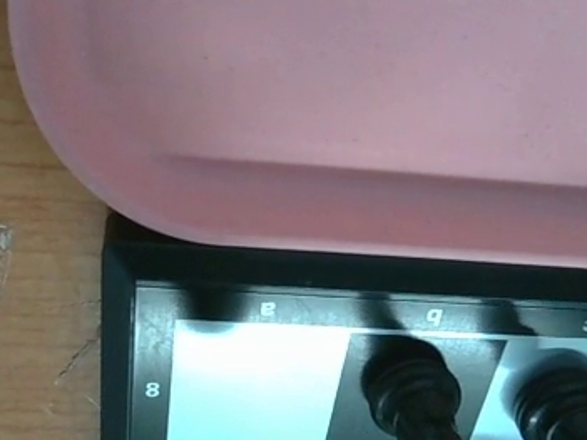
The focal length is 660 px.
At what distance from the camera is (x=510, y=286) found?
0.411 feet

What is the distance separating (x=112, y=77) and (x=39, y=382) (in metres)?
0.070

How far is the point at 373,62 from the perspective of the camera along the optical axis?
0.117 meters

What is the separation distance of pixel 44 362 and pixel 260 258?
2.23 inches

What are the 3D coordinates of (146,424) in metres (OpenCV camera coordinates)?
(-0.029, 0.041, 0.126)

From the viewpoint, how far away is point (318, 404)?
130mm

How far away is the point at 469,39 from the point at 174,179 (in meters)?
0.056

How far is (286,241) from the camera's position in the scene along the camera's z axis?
11.5 cm

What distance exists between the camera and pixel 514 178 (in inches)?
5.15

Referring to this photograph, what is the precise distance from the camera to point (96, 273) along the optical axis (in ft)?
0.421

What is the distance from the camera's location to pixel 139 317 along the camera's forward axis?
4.53 inches

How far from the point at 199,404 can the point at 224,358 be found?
0.012m

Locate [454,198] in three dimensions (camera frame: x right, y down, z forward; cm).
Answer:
(3.0, -0.4, 12.7)

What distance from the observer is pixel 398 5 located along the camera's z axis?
114 mm

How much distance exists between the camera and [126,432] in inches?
4.95

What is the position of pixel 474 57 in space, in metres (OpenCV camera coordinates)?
(0.031, -0.028, 0.120)

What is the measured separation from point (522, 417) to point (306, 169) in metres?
0.066

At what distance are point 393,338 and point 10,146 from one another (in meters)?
0.080
